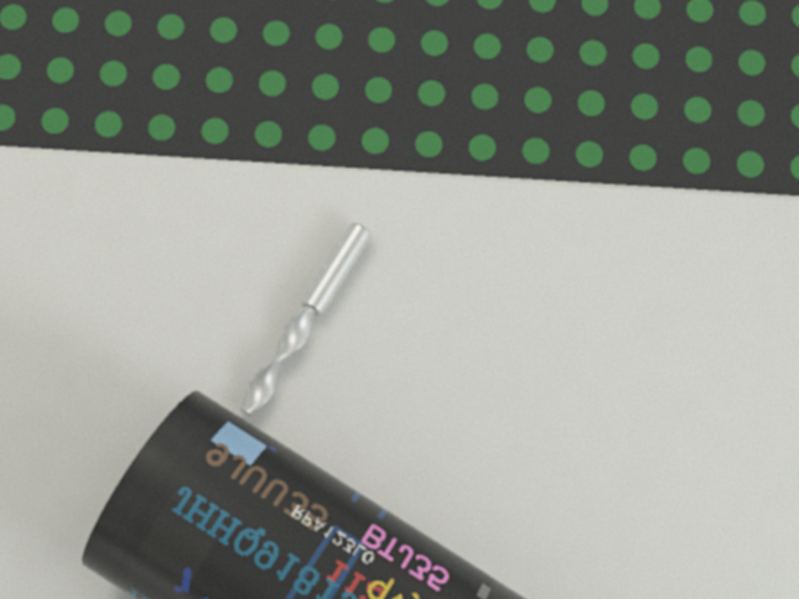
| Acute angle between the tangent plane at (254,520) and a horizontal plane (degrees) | 13 degrees |
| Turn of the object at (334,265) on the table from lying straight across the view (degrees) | 59 degrees |
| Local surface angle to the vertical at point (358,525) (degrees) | 45 degrees |
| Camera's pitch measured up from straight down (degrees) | 12 degrees |
